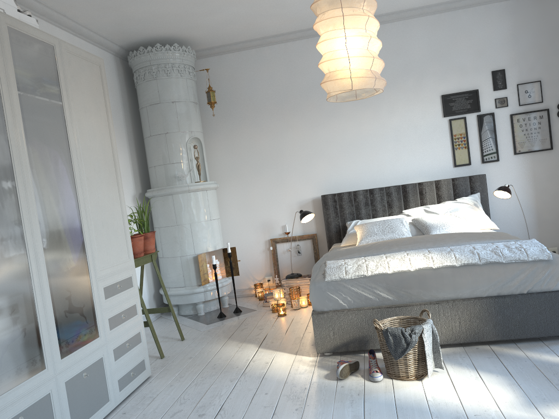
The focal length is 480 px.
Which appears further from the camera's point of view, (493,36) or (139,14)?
(493,36)

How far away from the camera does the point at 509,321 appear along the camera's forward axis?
9.91 ft

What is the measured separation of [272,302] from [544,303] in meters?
2.45

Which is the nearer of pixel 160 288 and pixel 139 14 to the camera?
pixel 139 14

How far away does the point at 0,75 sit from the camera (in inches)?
88.8

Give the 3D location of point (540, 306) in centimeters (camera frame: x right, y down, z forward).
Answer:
(160, 54, 298)

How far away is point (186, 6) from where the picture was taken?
13.6 feet

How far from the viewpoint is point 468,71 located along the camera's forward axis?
4.99 meters

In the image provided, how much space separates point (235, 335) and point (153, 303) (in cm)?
145

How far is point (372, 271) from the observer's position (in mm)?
3163

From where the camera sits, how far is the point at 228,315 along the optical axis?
4.79 m

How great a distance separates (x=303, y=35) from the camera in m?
5.19

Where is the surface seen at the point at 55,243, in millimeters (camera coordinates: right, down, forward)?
(-1473, 166, 3188)

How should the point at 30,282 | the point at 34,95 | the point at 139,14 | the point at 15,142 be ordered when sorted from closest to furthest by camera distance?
the point at 15,142, the point at 30,282, the point at 34,95, the point at 139,14

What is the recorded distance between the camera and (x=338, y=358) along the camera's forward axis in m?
3.20

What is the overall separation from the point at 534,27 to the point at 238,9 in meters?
2.96

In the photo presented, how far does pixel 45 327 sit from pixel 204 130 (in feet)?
11.6

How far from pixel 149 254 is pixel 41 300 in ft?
5.48

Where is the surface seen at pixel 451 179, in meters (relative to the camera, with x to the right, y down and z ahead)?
(1.76, -0.40, 4.95)

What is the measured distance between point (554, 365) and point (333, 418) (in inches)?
50.5

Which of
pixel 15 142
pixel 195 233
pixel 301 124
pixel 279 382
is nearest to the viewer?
pixel 15 142

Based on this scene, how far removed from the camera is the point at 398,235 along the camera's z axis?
4374mm
